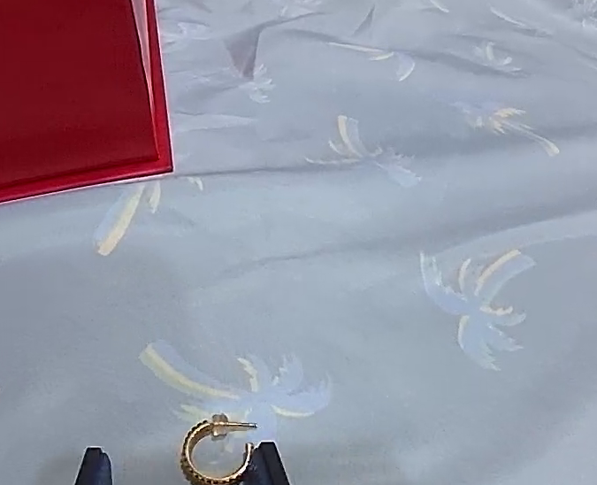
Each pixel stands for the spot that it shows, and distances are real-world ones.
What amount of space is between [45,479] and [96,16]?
14.1 centimetres

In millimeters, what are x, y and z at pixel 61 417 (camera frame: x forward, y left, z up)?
(130, 62, -46)

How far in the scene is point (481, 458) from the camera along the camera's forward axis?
0.419 feet

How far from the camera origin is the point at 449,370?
0.15m

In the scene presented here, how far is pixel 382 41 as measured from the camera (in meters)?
0.30

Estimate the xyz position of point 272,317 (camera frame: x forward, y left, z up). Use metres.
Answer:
(0.158, 0.007, -0.022)

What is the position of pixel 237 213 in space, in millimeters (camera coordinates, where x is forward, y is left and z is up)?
(189, 21, 10)

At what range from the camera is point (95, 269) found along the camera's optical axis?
17.0 cm

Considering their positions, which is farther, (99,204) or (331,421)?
(99,204)

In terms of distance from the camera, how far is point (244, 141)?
0.748ft

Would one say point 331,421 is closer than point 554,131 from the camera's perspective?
Yes

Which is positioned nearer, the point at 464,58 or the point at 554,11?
the point at 464,58

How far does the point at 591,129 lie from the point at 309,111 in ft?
0.50

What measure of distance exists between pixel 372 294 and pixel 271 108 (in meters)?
0.12

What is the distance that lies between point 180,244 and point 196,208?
18 mm

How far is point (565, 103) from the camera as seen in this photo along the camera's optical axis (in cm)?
28.0

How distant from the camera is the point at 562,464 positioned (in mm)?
127

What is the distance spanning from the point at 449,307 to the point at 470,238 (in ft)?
0.11

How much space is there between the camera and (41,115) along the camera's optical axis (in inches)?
7.18

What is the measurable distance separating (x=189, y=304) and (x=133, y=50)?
0.294 ft

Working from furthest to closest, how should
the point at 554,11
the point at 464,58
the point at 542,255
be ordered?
the point at 554,11, the point at 464,58, the point at 542,255

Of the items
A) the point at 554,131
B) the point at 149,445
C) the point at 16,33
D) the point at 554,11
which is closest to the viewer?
the point at 149,445

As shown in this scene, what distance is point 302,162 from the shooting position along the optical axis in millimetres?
216
